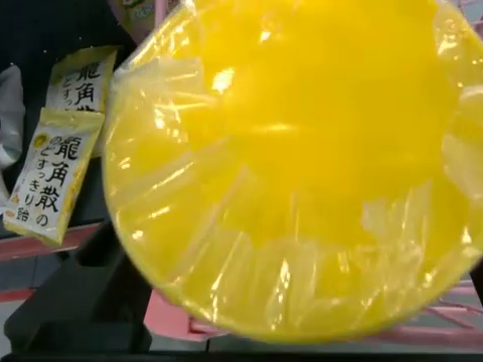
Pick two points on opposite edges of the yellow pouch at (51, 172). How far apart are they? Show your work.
Actual size ≈ 18.5 cm
Edge pixels: (30, 236), (73, 111)
Size in the image = sqrt((73 - 30)^2 + (236 - 111)^2) = 132 px
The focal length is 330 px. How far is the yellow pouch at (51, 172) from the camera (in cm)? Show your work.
Distance from the camera = focal length * actual size / size in the image = 330 * 18.5 / 132 = 46.2 cm
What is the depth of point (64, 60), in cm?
53.4
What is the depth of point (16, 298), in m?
1.02
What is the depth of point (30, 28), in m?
0.49
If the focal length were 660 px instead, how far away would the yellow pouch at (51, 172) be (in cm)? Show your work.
Distance from the camera = focal length * actual size / size in the image = 660 * 18.5 / 132 = 92.5 cm
